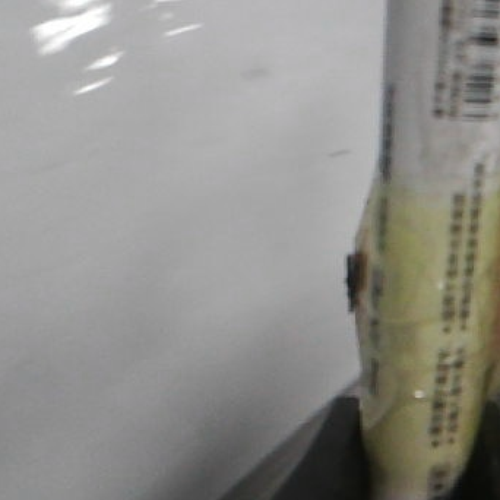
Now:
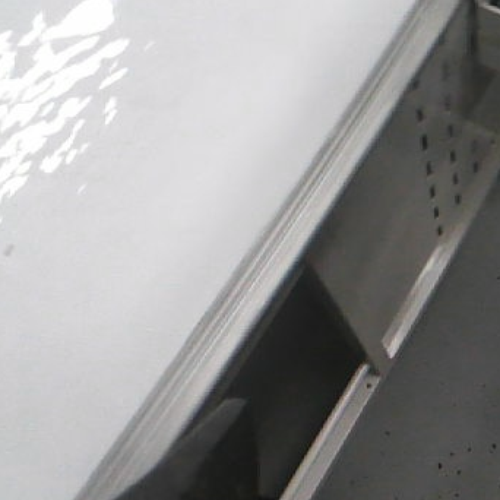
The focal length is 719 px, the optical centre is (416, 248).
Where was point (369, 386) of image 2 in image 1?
hidden
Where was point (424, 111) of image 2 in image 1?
out of view
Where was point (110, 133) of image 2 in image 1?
hidden
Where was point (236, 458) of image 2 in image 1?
on the gripper
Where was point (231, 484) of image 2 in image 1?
on the gripper
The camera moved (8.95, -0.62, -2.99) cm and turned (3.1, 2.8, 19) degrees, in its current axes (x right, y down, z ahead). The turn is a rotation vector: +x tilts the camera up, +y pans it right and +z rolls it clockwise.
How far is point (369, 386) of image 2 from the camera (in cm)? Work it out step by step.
In image 1: hidden, so can't triangulate
Depth by eye ≈ 69.6 cm
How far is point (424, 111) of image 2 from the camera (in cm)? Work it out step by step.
In image 1: out of view, so can't triangulate
Depth by eye ≈ 52.0 cm
